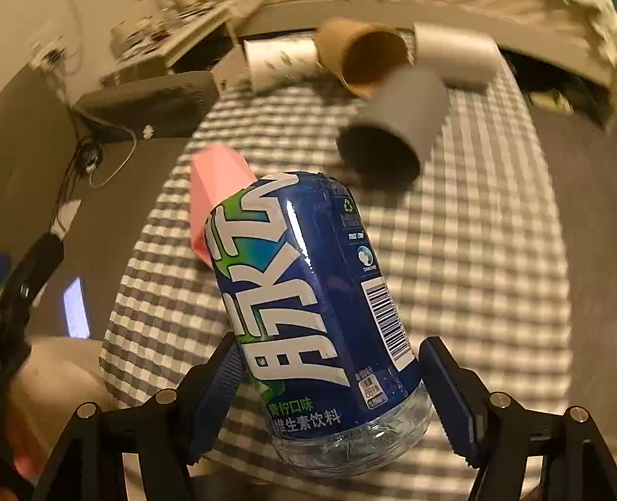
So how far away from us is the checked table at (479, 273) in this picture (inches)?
7.5 inches.

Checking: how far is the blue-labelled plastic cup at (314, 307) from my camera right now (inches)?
3.6 inches.

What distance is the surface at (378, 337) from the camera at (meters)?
0.095 meters.

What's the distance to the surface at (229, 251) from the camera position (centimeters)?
10.0 centimeters.

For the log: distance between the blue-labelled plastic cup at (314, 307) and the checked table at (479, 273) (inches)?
6.2 inches.

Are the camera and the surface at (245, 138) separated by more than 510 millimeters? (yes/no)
No.

